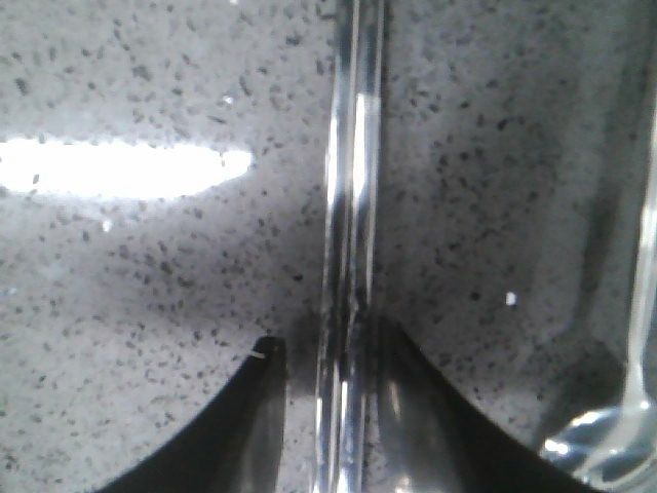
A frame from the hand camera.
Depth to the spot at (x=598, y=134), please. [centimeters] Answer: That's 11.2 centimetres.
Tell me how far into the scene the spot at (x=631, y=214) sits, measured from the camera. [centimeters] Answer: Somewhere near 11.9 centimetres.
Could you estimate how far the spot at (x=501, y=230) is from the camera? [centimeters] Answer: Close to 11.9 centimetres.
